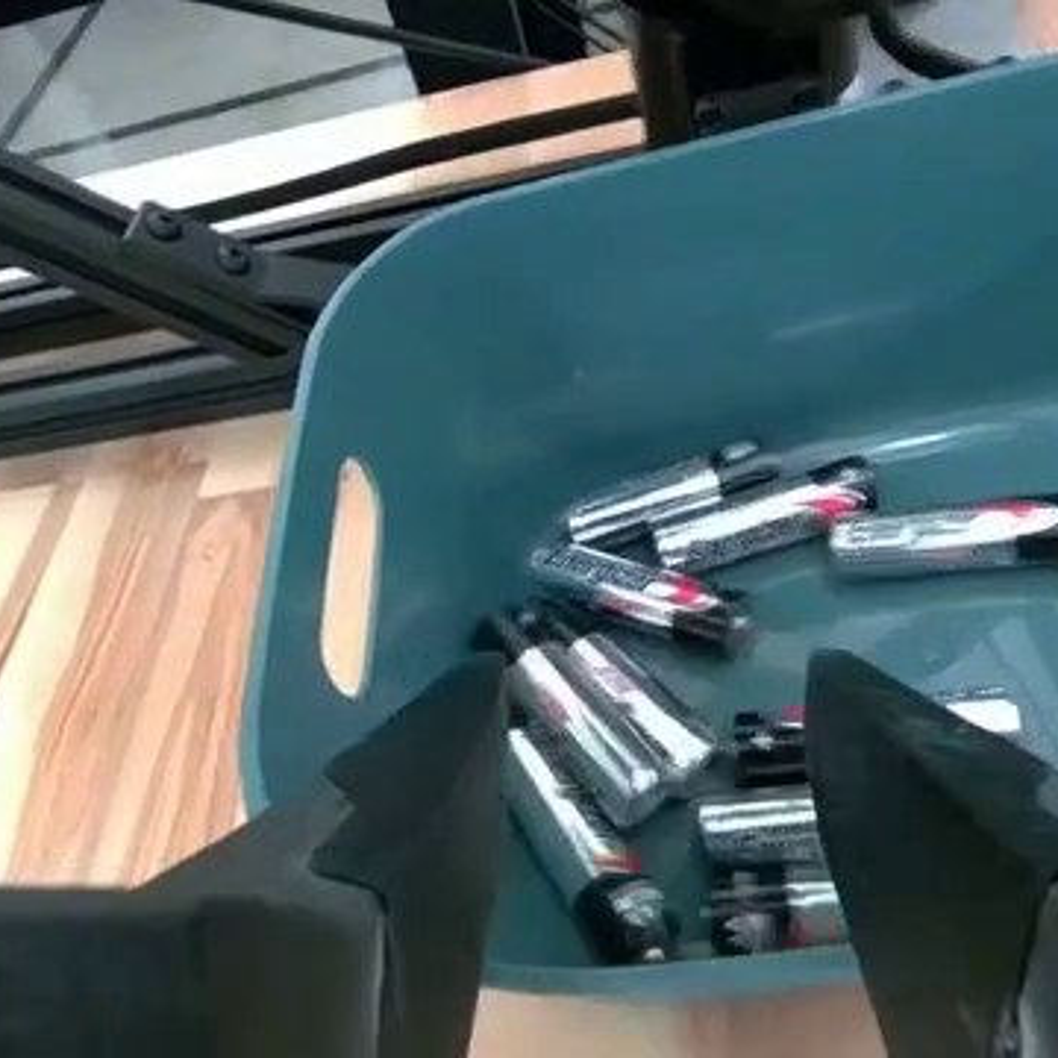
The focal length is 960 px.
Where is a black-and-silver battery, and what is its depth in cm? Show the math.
Location: (589, 862)
Endpoints: (546, 874), (612, 830)
Apparent size = √((612 - 546)² + (874 - 830)²) = 79 px
Real size ≈ 1.5 cm
Depth = focal length · real size / apparent size = 960 · 1.5 / 79 = 18.2 cm
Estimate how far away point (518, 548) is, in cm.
21.8
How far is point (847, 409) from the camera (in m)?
0.220
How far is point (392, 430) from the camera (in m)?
0.189
